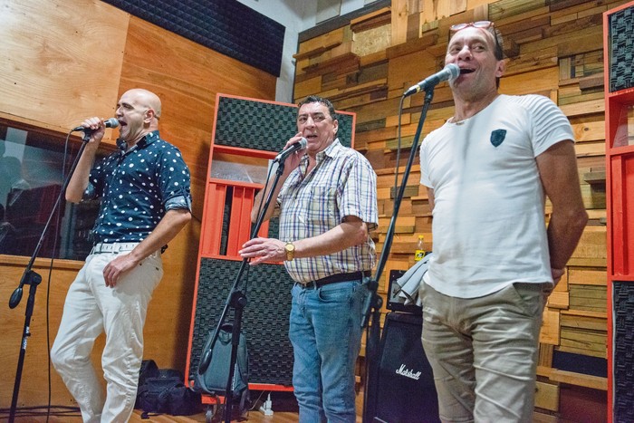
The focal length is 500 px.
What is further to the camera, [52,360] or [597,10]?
[597,10]

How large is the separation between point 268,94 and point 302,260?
9.84ft

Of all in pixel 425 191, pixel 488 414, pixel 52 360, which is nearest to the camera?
pixel 488 414

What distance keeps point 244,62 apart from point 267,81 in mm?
269

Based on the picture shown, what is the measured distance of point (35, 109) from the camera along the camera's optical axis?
3219 mm

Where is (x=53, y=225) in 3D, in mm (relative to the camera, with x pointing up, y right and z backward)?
(-98, -1781, -3361)

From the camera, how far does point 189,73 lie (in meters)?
3.98

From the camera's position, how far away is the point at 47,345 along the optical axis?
3.15 meters

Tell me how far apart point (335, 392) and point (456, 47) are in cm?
114

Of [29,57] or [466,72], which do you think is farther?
[29,57]

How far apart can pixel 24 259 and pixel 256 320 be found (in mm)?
1499

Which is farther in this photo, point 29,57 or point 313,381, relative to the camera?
point 29,57

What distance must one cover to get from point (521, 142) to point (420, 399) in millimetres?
1537

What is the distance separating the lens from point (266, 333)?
131 inches

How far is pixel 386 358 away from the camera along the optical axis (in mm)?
2561

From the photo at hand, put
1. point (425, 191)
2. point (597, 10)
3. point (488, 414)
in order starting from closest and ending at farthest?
1. point (488, 414)
2. point (597, 10)
3. point (425, 191)

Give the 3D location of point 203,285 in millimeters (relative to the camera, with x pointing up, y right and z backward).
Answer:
(-498, -762, -3328)

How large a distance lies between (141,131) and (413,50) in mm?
2229

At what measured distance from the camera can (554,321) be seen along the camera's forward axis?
2.75m

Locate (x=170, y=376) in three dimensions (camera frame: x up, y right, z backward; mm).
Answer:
(-1132, -1004, -3408)

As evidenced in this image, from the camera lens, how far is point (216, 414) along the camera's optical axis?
3.13 m

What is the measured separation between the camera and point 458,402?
1.27m

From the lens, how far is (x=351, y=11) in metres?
4.30
